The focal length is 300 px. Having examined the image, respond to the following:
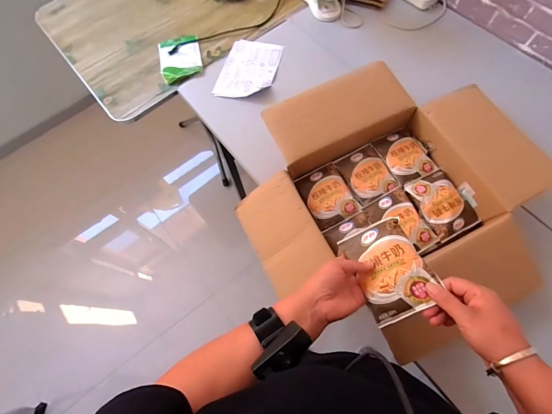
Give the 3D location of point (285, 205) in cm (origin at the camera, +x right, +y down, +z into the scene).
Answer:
(1.8, -0.3, 56.5)

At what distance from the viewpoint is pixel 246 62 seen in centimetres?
81.8

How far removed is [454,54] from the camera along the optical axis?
81.3 cm

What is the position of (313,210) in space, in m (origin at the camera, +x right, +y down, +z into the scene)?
(0.078, 0.007, 0.616)

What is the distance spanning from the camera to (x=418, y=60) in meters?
0.82

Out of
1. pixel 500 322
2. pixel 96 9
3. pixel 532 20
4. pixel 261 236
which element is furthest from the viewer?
pixel 96 9

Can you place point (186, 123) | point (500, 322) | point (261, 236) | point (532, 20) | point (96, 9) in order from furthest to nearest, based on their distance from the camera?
point (186, 123) > point (96, 9) > point (532, 20) > point (261, 236) > point (500, 322)

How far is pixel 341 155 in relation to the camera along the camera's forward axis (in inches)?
24.96

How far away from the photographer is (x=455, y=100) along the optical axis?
60.2cm

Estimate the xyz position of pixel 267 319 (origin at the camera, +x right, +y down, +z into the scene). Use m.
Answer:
(-0.010, 0.139, 0.367)

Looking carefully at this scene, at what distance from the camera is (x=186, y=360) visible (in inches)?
14.24

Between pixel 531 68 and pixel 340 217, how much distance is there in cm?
71.1

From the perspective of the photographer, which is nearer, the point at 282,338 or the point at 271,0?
the point at 282,338

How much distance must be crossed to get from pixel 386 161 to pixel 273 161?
319 mm

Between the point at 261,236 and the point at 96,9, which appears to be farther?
the point at 96,9

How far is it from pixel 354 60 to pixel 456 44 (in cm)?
29.2

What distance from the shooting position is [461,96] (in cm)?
59.7

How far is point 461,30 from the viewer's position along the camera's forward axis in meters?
0.85

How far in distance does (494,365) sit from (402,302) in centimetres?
11.1

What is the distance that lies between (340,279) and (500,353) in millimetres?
181

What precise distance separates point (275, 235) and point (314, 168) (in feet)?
0.58

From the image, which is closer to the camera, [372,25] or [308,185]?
[308,185]

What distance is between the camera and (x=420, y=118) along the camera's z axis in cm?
62.8
